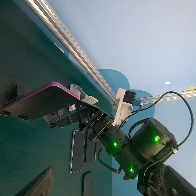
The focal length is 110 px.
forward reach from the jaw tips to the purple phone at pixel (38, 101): 5 inches
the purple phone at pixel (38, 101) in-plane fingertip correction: left: 5 inches; up: 0 inches
